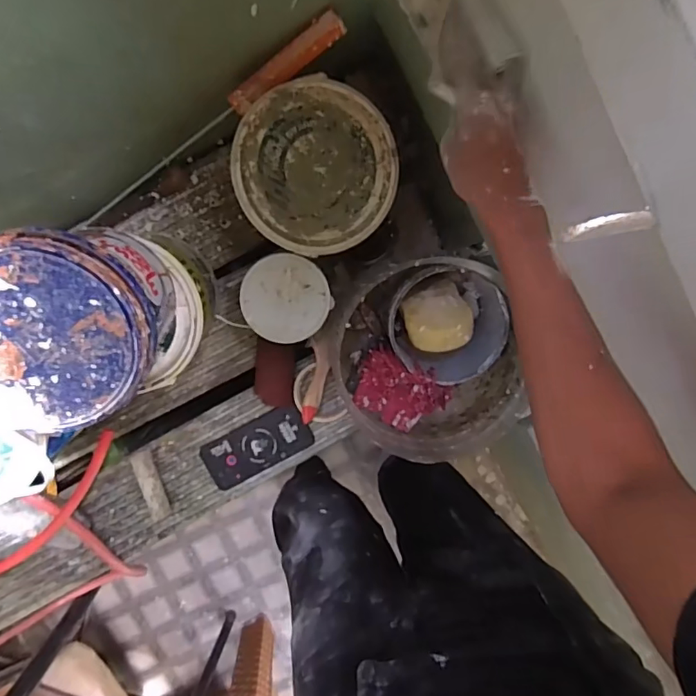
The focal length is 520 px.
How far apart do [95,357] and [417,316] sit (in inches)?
14.51

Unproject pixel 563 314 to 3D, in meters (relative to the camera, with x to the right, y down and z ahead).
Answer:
(0.169, -0.026, 0.403)

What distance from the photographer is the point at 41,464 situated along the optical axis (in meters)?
0.576

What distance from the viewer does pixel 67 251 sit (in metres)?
0.381

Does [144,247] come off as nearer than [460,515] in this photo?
Yes

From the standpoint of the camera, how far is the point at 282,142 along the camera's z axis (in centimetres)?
54.7

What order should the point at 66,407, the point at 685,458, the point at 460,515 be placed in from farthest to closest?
1. the point at 460,515
2. the point at 685,458
3. the point at 66,407

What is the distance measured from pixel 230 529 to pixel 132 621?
1.143ft

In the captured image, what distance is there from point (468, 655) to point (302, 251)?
0.436 m

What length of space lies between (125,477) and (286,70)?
617 millimetres

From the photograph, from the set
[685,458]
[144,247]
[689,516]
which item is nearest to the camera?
[689,516]

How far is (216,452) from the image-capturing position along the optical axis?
2.581ft

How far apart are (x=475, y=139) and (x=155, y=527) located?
2.335ft

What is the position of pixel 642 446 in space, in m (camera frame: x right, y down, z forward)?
(0.200, 0.067, 0.350)

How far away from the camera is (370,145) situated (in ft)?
1.838

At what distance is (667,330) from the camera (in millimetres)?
440

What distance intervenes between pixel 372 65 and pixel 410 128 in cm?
9.5

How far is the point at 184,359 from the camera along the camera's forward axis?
59.5 cm

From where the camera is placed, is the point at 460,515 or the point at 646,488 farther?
the point at 460,515

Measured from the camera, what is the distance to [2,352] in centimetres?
39.8

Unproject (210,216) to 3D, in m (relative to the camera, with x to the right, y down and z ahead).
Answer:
(-0.197, -0.188, 0.739)

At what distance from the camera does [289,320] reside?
0.631 metres
